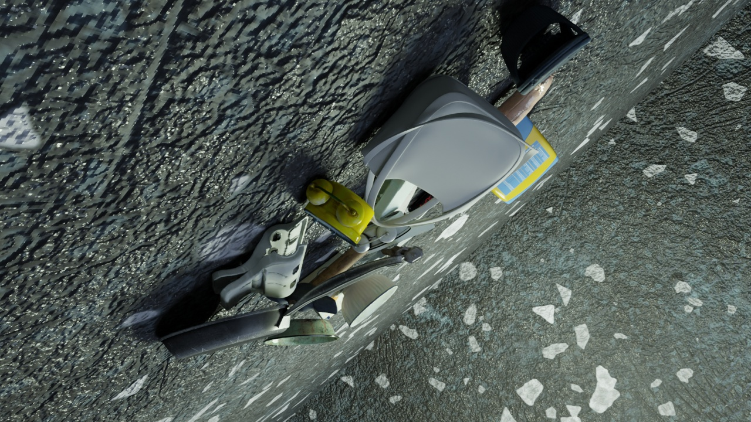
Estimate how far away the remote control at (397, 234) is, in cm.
104.6
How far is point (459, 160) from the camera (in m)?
0.66
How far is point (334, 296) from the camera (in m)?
1.06
